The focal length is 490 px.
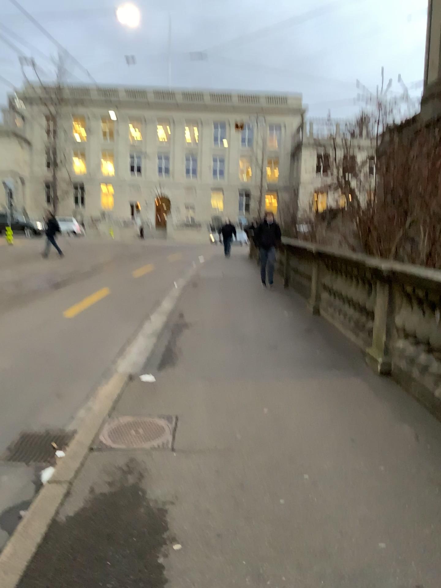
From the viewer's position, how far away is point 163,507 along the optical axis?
253 centimetres

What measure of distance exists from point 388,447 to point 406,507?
0.69 metres

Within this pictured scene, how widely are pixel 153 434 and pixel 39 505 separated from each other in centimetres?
100

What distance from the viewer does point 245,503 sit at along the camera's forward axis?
258 centimetres

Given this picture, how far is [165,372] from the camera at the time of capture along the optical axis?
15.8 ft

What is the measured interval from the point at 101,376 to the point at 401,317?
3031mm

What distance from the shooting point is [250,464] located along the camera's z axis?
3000mm

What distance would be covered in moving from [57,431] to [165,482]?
4.32ft

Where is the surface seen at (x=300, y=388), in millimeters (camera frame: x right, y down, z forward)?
(736, 911, 4398)

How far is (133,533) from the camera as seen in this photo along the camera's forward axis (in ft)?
7.60

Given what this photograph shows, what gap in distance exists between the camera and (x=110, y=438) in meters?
3.33

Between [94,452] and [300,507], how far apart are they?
4.51ft

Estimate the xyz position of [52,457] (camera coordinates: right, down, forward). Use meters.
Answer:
(-1.11, 1.13, 3.24)

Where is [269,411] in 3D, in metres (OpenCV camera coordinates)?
(0.39, 0.98, 3.85)

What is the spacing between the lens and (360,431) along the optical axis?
137 inches

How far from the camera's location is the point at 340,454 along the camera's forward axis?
313 centimetres

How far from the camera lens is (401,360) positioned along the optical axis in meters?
4.53
